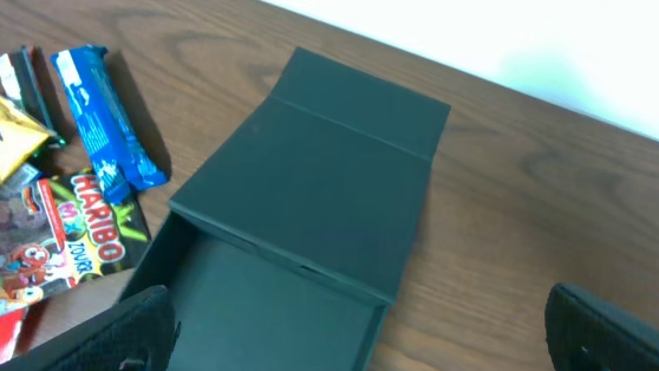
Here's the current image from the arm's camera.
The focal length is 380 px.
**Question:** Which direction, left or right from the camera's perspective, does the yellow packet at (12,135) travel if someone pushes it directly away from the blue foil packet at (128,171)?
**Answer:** left

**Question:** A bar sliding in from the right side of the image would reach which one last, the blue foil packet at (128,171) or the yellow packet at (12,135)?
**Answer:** the yellow packet

